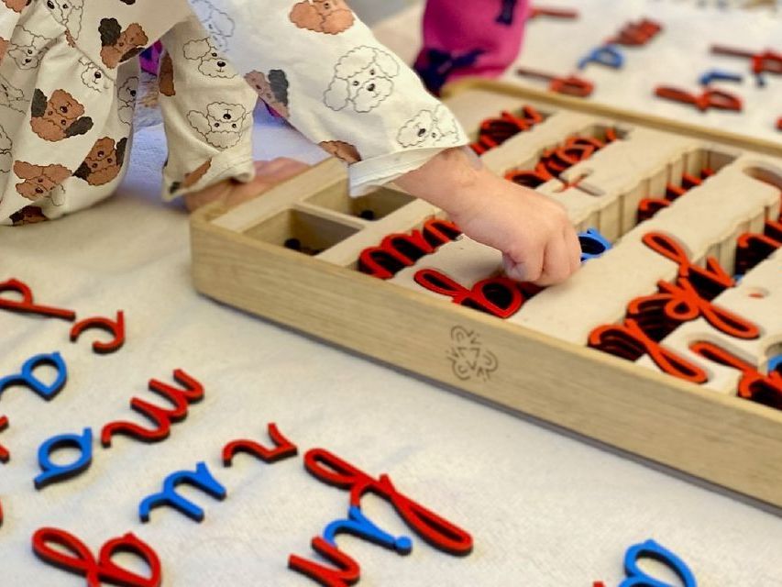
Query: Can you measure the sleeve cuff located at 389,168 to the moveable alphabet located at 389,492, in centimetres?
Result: It comes to 22.8 cm.
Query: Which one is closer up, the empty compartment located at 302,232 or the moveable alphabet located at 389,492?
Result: The moveable alphabet is the nearer one.
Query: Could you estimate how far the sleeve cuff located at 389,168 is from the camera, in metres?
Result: The depth is 1.324 m.
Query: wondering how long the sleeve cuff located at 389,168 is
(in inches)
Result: It measures roughly 3.3 in.
